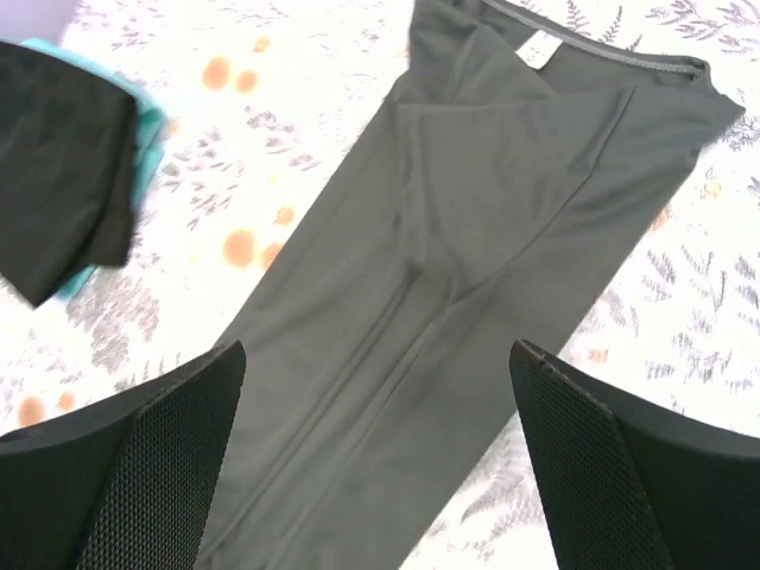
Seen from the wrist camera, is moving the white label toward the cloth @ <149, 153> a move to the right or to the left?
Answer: Left.
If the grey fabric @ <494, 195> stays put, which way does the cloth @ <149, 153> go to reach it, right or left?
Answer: Right.
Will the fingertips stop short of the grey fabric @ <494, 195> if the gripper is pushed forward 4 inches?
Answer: Yes.
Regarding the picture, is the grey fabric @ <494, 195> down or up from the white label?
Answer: Down.
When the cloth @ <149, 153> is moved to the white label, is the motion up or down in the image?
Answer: Up.
